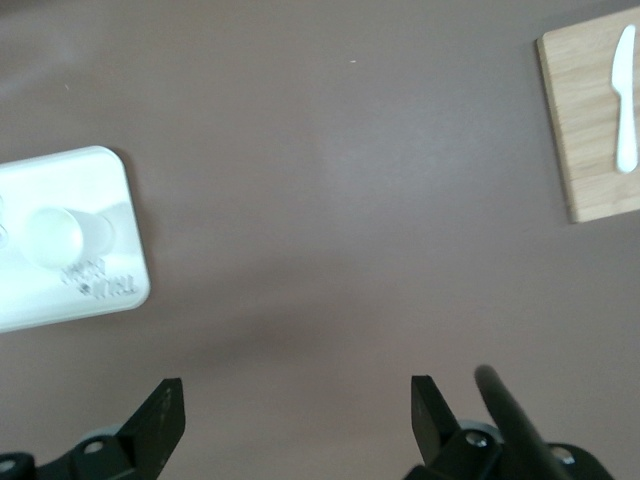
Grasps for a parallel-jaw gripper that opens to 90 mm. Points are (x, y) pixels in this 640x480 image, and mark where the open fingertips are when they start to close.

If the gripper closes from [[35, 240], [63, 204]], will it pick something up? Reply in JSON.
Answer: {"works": false, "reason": "too_narrow"}

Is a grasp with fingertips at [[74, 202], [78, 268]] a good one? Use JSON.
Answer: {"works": true}

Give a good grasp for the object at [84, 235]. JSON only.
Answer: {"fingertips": [[70, 200], [81, 268]]}

